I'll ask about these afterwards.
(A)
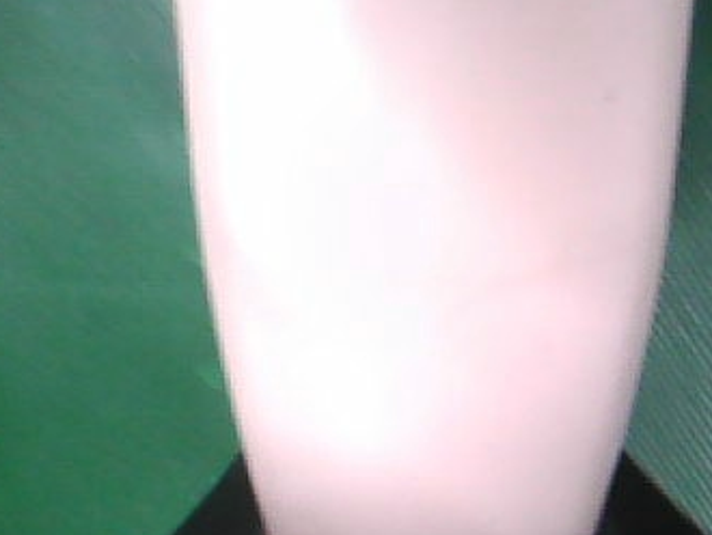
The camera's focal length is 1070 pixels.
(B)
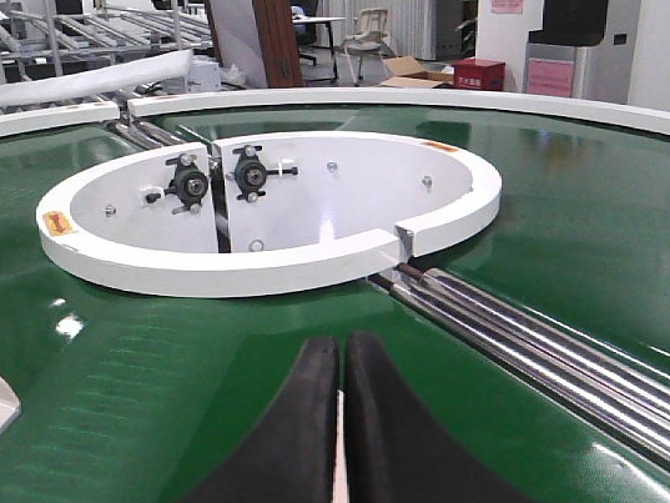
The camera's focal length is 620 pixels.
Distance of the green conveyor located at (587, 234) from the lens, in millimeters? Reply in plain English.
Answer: 784 mm.
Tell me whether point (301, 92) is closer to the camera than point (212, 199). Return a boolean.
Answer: False
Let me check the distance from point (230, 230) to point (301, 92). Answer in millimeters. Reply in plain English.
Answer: Approximately 658 mm.
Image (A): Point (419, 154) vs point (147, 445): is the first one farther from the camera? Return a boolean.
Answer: False
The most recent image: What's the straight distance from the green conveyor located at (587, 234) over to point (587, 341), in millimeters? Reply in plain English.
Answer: They're about 265 mm apart.
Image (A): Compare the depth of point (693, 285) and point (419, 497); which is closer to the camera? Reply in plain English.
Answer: Point (419, 497), I think.
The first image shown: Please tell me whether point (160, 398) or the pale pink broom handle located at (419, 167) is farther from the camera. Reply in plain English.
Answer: My answer is point (160, 398).
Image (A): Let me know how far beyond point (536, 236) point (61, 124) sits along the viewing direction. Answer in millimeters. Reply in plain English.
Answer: Estimated 87 mm.
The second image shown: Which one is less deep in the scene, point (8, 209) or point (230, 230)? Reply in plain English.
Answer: Point (8, 209) is in front.
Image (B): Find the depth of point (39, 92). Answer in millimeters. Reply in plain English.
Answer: Close to 1873 mm.
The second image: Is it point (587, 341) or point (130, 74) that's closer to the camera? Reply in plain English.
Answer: The nearer one is point (587, 341).
